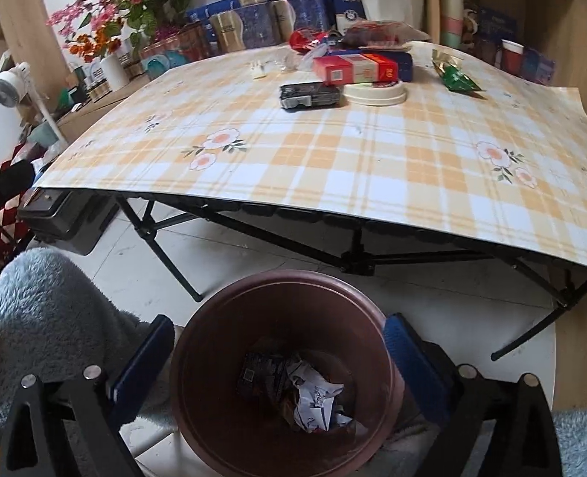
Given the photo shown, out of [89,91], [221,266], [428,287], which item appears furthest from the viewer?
[89,91]

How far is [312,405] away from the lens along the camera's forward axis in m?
0.336

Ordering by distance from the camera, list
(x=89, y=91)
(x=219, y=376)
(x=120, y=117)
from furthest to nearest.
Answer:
(x=89, y=91) > (x=120, y=117) > (x=219, y=376)

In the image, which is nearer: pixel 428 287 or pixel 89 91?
pixel 428 287

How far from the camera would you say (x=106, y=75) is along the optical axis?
2.725 ft

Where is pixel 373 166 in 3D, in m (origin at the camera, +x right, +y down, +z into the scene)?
(0.060, -0.054, 0.186)

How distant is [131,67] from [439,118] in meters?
1.435

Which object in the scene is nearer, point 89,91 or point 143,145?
point 143,145

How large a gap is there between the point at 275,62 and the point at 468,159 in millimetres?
405

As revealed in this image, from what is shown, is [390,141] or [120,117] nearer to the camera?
[390,141]

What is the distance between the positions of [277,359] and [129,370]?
0.381m

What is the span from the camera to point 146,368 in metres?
0.074

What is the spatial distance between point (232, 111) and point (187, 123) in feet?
0.199

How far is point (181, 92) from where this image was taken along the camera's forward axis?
0.397 meters

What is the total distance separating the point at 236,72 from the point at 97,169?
1.002 ft

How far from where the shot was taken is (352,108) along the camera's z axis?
249mm

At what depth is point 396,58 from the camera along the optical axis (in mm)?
268

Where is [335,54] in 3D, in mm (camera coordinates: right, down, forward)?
(57, -240, 279)

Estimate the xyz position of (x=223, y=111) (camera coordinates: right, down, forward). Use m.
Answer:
(-0.085, -0.158, 0.292)

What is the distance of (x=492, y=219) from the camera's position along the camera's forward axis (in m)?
0.141

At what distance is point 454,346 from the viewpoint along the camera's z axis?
0.517 metres

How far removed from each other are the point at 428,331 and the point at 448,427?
618mm

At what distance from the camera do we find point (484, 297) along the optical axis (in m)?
0.572
